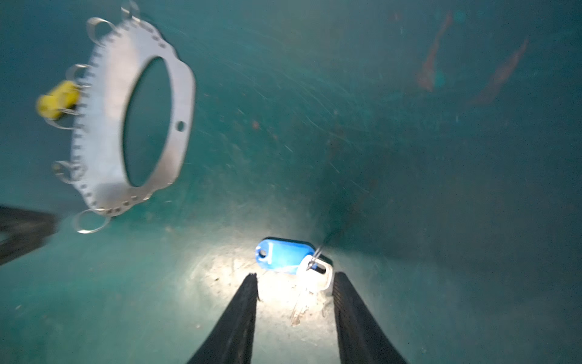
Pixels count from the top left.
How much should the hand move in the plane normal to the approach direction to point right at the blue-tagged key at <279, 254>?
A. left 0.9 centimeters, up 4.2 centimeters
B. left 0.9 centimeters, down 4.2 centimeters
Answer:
B
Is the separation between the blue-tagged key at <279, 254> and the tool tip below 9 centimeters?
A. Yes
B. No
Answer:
A
